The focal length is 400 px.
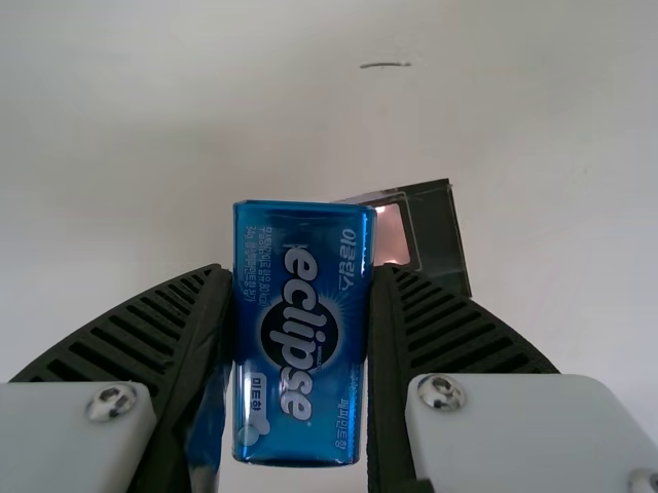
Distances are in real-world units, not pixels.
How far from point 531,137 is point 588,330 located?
10.0cm

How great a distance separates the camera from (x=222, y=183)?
17.4 centimetres

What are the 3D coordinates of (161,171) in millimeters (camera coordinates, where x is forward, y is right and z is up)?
(171, -72, 30)

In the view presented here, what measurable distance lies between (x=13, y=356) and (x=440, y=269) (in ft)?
0.635

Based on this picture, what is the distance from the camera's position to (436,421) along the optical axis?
0.061m

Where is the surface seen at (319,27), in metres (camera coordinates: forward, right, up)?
(0.172, -0.004, 0.092)

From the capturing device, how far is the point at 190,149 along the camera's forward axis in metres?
0.172

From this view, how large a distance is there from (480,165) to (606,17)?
87 mm

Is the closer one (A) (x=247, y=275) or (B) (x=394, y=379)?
(B) (x=394, y=379)

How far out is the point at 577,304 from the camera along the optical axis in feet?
0.643

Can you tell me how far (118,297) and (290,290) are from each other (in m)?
0.105

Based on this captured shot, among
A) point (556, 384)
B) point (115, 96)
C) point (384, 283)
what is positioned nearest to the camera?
point (556, 384)

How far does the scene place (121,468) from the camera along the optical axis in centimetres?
5.5

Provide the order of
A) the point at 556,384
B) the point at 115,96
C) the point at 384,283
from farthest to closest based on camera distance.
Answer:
the point at 115,96
the point at 384,283
the point at 556,384

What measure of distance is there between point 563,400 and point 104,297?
175 mm

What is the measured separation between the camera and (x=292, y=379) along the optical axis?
0.365 feet

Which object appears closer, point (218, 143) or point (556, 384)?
point (556, 384)

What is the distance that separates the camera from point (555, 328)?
7.73 inches

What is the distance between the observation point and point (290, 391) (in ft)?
0.366

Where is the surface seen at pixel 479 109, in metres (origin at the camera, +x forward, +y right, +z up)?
(0.183, 0.069, 0.060)

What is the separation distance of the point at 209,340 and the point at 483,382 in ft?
0.186

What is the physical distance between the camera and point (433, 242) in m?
0.187

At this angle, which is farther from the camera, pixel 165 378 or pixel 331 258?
pixel 331 258
